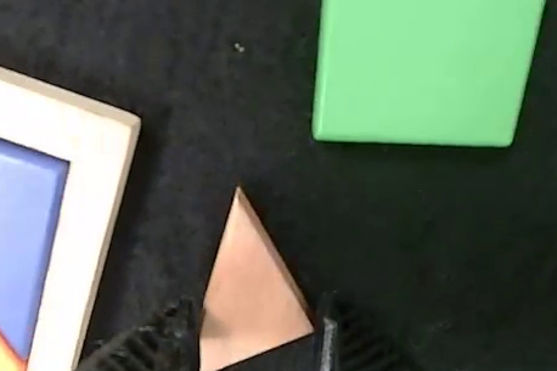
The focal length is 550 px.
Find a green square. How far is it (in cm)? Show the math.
Position in the image: (429, 39)
Endpoints: (320, 46), (532, 53)
Size in pixels = √((532 - 320)² + (53 - 46)²) = 212 px
Actual size ≈ 3.5 cm
Distance = focal length × actual size / size in pixels = 550 × 3.5 / 212 = 9.1 cm
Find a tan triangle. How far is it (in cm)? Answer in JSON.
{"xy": [254, 301], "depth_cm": 12.2}
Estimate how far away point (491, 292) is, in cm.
12.5
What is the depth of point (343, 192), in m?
0.116
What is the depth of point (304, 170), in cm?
11.5
